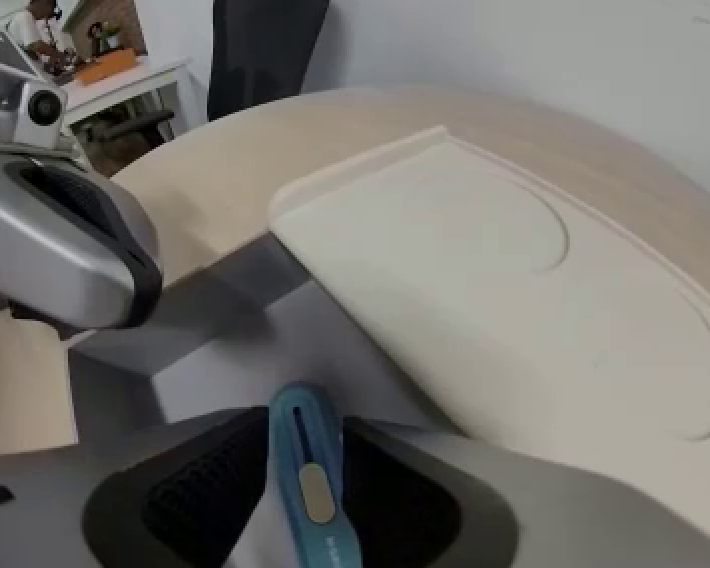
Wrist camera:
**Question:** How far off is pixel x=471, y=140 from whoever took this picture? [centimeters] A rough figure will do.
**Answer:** 39 cm

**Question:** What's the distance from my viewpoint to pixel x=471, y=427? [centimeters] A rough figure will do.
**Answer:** 9 cm

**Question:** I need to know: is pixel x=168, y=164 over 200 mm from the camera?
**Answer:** yes

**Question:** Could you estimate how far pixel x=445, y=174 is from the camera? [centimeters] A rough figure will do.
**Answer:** 17 cm

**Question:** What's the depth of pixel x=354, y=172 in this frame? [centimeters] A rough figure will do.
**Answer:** 16 cm

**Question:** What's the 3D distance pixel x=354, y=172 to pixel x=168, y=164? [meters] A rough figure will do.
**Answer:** 0.31 m

